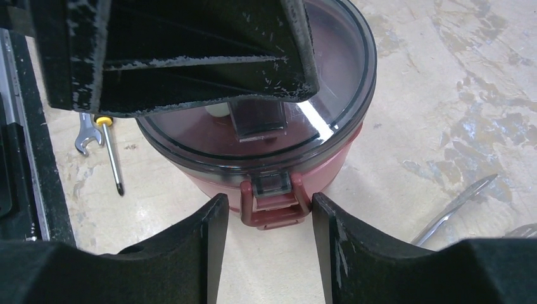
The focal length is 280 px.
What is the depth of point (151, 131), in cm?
14.5
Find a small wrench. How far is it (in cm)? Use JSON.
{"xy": [90, 134], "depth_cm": 34.7}
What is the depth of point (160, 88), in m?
0.085
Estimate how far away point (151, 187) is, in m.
0.322
